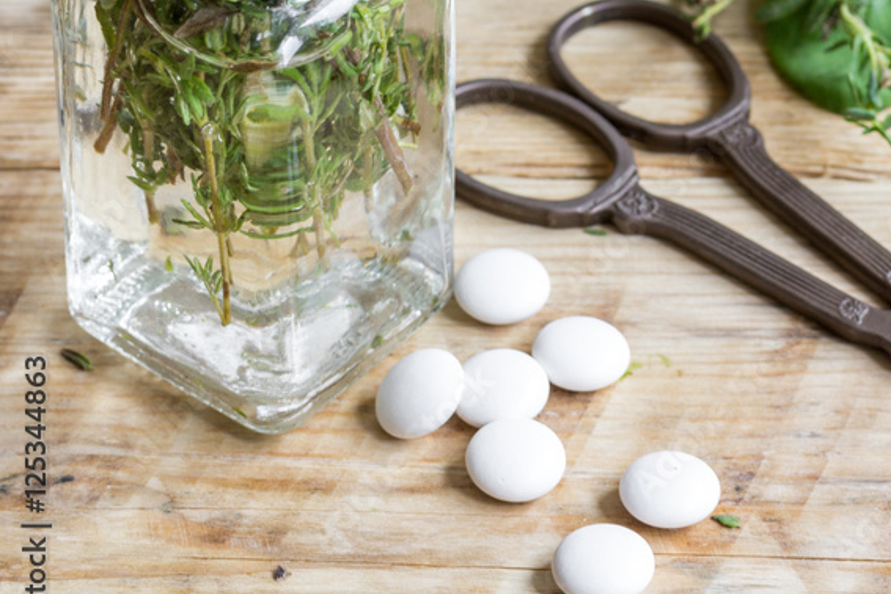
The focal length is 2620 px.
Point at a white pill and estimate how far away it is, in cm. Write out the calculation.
Location: (514, 459)
Endpoints: (465, 456), (563, 462)
Apparent size = √((563 − 465)² + (462 − 456)²) = 98 px
True size ≈ 1.6 cm
Distance from the camera = focal length × true size ÷ apparent size = 2620 × 1.6 ÷ 98 = 42.8 cm
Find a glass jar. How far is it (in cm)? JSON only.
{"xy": [256, 124], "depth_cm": 40.9}
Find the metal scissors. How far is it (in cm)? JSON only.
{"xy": [778, 190], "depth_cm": 48.4}
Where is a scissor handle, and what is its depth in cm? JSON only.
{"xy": [662, 217], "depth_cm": 47.7}
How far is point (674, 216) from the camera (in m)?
0.478
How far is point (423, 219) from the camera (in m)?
0.456
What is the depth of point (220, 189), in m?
0.415
